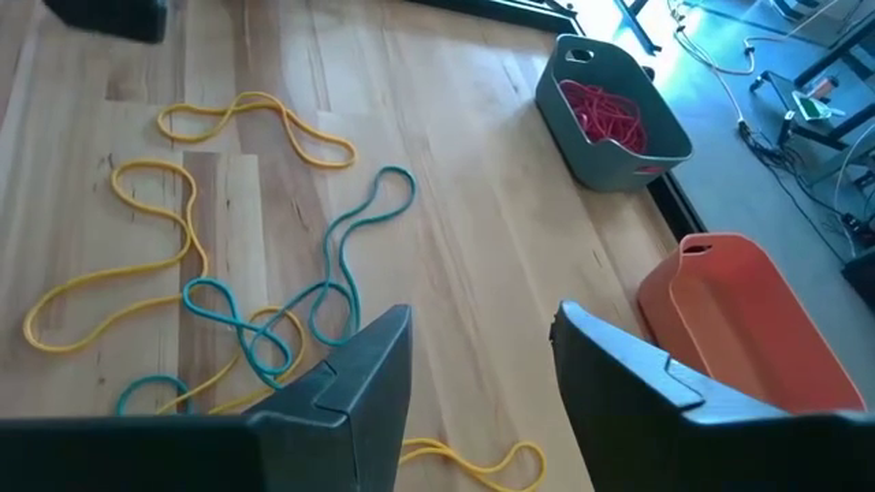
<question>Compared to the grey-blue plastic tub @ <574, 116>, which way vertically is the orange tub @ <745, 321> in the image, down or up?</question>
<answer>down</answer>
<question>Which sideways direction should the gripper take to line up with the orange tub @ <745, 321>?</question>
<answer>right</answer>
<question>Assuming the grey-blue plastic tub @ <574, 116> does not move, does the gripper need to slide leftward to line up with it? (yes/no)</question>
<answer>no</answer>
